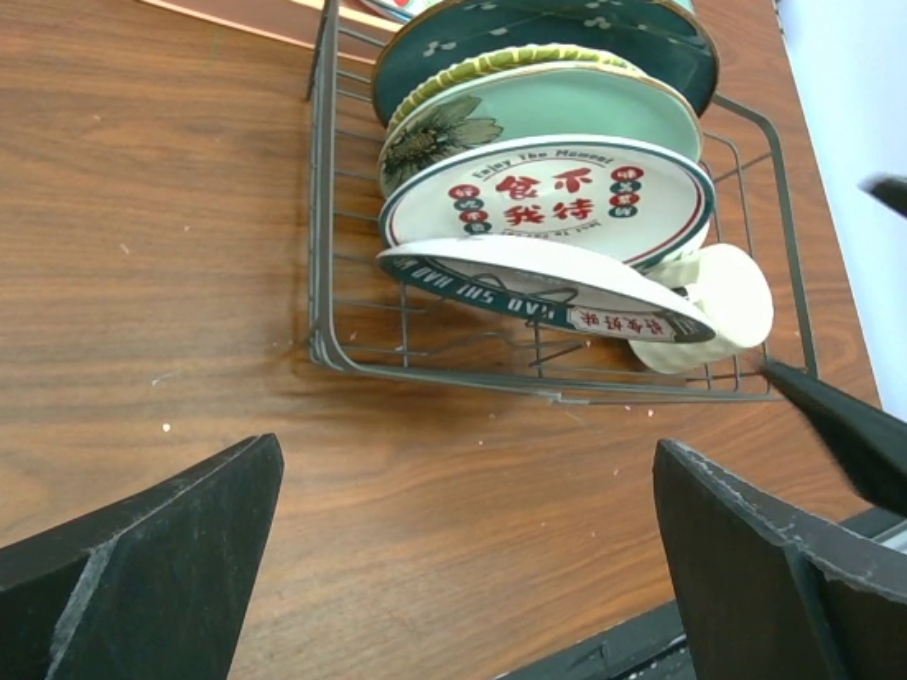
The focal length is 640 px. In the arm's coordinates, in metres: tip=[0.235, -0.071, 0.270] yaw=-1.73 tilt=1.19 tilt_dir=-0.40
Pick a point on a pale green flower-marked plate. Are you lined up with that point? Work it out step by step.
Pale green flower-marked plate: at (545, 99)
Where the gripper would land, going straight down: (232, 491)
Gap right in the picture ≈ 0.106 m
Gap up in the picture ≈ 0.201 m
Picture right, in the arm's axes = (cos(yaw), sin(yaw)) = (cos(-1.73), sin(-1.73)) = (-0.159, -0.987)
Picture up, in the arm's axes = (-sin(yaw), cos(yaw)) = (0.987, -0.159)
Move = gap right × picture right + gap up × picture up = 0.106 × (-0.159, -0.987) + 0.201 × (0.987, -0.159) = (0.182, -0.137) m
Goal = tip + move = (0.235, -0.071) + (0.182, -0.137) = (0.417, -0.208) m
Length of the move = √(0.182² + (-0.137)²) = 0.228 m
Lined up (within 0.02 m)? 0.228 ≥ 0.02, so no
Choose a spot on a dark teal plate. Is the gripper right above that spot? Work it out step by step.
Dark teal plate: at (626, 20)
Where the gripper would land, going straight down: (232, 491)
Gap right in the picture ≈ 0.138 m
Gap up in the picture ≈ 0.246 m
Picture right, in the arm's axes = (cos(yaw), sin(yaw)) = (cos(-1.73), sin(-1.73)) = (-0.159, -0.987)
Picture up, in the arm's axes = (-sin(yaw), cos(yaw)) = (0.987, -0.159)
Move = gap right × picture right + gap up × picture up = 0.138 × (-0.159, -0.987) + 0.246 × (0.987, -0.159) = (0.221, -0.175) m
Goal = tip + move = (0.235, -0.071) + (0.221, -0.175) = (0.456, -0.246) m
Length of the move = √(0.221² + (-0.175)²) = 0.282 m
Lined up (within 0.02 m)? 0.282 ≥ 0.02, so no
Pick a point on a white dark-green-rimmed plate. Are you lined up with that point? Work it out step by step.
White dark-green-rimmed plate: at (629, 201)
Where the gripper would land, going straight down: (232, 491)
Gap right in the picture ≈ 0.187 m
Gap up in the picture ≈ 0.176 m
Picture right, in the arm's axes = (cos(yaw), sin(yaw)) = (cos(-1.73), sin(-1.73)) = (-0.159, -0.987)
Picture up, in the arm's axes = (-sin(yaw), cos(yaw)) = (0.987, -0.159)
Move = gap right × picture right + gap up × picture up = 0.187 × (-0.159, -0.987) + 0.176 × (0.987, -0.159) = (0.144, -0.213) m
Goal = tip + move = (0.235, -0.071) + (0.144, -0.213) = (0.379, -0.284) m
Length of the move = √(0.144² + (-0.213)²) = 0.257 m
Lined up (within 0.02 m)? 0.257 ≥ 0.02, so no
